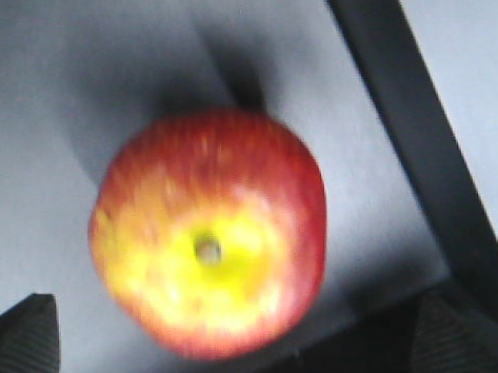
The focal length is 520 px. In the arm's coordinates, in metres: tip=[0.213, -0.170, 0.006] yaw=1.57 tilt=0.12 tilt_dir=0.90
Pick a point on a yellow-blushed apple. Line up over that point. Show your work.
Yellow-blushed apple: pixel (207, 222)
Where the gripper would land: (230, 290)
Error right in the picture ≈ -0.005 m
Error up in the picture ≈ 0.018 m
Picture right, in the arm's axes = (cos(yaw), sin(yaw)) = (cos(1.57), sin(1.57)) = (0.001, 1.000)
Picture up, in the arm's axes = (-sin(yaw), cos(yaw)) = (-1.000, 0.001)
Move = error right * picture right + error up * picture up = -0.005 * (0.001, 1.000) + 0.018 * (-1.000, 0.001) = (-0.018, -0.005) m
Target = tip + move = (0.213, -0.170) + (-0.018, -0.005) = (0.195, -0.175) m
Distance to move = sqrt((-0.018)^2 + (-0.005)^2) = 0.019 m
Already lined up (within 0.02 m)? 0.019 < 0.02, so yes
